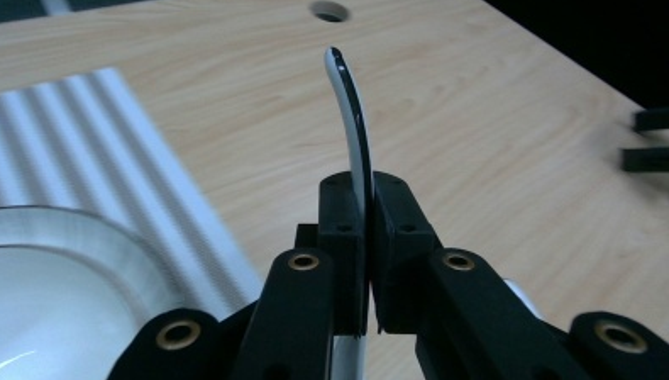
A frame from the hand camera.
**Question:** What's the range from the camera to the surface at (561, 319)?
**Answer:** 259 mm

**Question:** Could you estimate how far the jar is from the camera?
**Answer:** Not in this picture

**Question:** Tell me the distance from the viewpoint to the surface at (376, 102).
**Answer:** 357 mm

